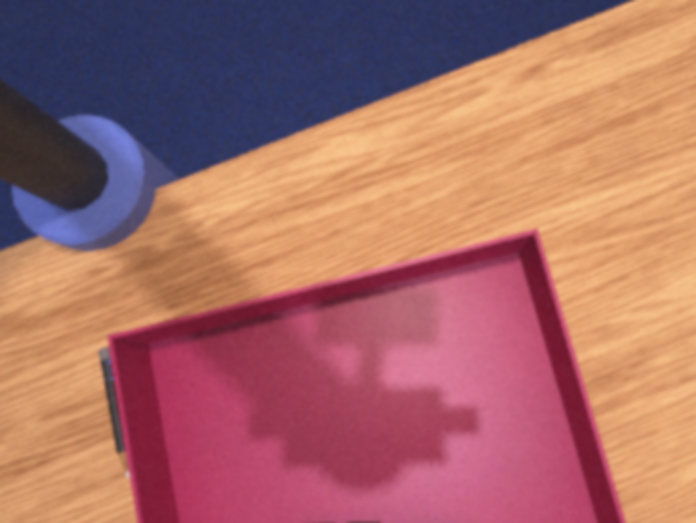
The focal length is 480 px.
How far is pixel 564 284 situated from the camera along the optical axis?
0.982ft

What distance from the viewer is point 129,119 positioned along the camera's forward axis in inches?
43.71

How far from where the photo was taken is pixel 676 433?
268 millimetres

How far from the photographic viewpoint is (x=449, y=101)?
0.341m

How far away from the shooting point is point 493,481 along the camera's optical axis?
0.889 feet

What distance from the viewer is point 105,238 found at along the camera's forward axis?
0.330 meters

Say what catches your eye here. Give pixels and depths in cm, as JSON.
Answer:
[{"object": "tray", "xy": [419, 449], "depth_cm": 28.1}, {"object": "pen", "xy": [113, 407], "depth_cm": 30.6}]

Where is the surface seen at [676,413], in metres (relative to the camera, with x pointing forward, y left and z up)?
(0.271, -0.204, -0.095)

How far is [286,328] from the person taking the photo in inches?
12.23

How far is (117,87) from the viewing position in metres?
1.134
